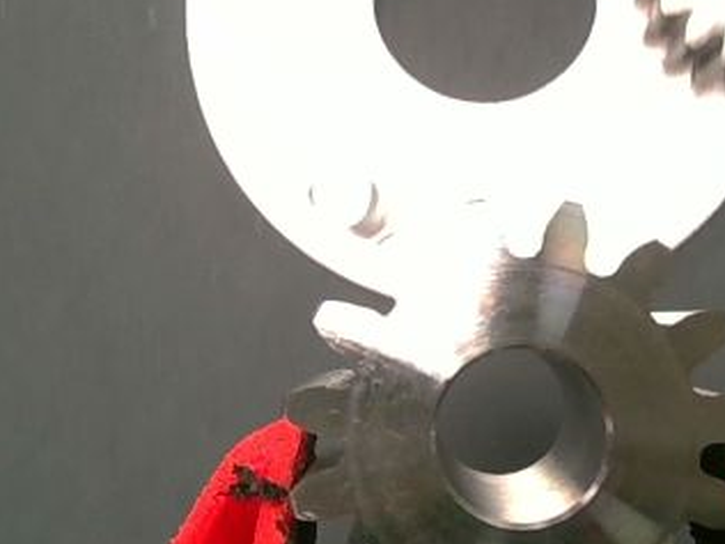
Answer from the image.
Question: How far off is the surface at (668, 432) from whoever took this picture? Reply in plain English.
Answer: The surface at (668, 432) sits about 77 mm away.

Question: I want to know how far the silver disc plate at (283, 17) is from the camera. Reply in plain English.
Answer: Maybe 207 mm.

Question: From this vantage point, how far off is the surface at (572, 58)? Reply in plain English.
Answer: I'd estimate 202 mm.

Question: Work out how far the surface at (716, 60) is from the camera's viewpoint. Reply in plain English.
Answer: The depth is 181 mm.

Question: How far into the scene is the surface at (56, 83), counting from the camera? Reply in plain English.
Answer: The surface at (56, 83) sits about 221 mm away.

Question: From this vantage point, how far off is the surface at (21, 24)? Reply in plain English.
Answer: About 222 mm.

